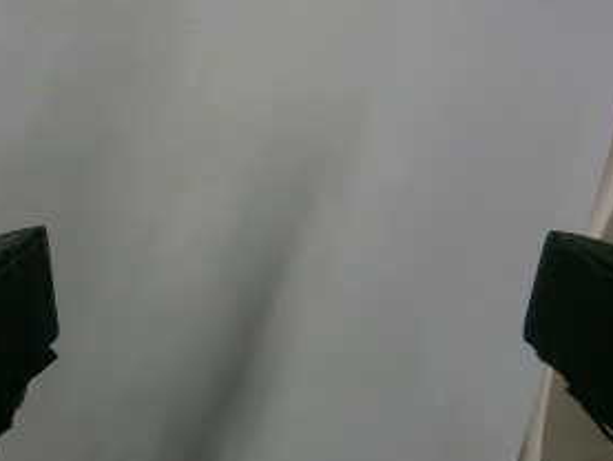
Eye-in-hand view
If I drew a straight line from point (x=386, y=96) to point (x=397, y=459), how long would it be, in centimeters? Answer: roughly 14 centimeters
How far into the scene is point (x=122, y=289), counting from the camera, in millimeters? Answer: 168 millimeters from the camera.
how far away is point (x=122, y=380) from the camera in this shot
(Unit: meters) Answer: Close to 0.17 meters.
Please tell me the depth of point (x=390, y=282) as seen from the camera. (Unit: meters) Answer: Its depth is about 0.19 meters.
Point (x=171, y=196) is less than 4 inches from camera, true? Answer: No
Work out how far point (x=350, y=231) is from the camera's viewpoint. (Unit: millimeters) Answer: Estimated at 188 millimeters.
